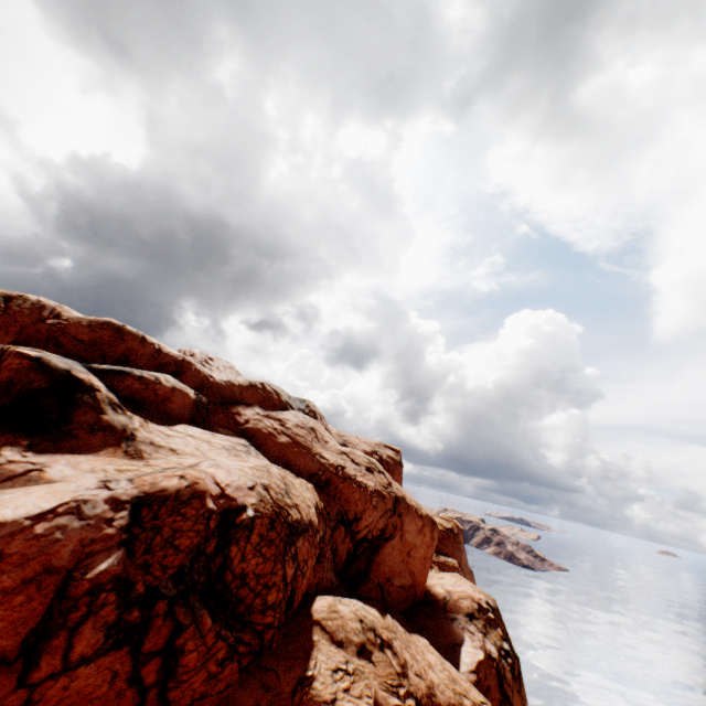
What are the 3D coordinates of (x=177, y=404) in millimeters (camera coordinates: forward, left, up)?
(25906, 12913, -3765)

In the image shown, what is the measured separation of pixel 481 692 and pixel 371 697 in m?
14.4

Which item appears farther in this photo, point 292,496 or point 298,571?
point 292,496

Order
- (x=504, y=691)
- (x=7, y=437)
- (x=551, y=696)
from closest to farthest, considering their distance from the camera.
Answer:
(x=7, y=437) < (x=504, y=691) < (x=551, y=696)

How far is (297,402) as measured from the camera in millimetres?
37812

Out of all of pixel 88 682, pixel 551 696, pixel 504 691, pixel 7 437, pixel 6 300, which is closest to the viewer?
pixel 88 682

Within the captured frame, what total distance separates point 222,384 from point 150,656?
818 inches

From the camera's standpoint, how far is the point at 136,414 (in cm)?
2212

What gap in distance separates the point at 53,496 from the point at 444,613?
106ft

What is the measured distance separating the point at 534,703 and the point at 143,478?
60.9m

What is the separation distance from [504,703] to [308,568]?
21052mm

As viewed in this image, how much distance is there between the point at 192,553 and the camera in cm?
1448

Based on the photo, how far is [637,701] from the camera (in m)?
52.8

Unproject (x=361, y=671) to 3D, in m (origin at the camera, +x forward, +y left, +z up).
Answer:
(17.56, -0.41, -15.83)

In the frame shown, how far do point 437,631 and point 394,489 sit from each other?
37.9ft

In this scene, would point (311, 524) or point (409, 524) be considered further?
point (409, 524)

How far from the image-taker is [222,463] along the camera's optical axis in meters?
19.5

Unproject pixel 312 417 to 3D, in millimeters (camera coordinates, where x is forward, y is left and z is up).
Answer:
(37062, 4227, -6775)

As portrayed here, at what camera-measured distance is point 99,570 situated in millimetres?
12531

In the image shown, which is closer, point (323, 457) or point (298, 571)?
point (298, 571)

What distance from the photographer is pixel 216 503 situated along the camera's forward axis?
16281 mm

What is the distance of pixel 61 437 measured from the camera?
1822 cm

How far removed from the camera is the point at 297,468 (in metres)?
29.0
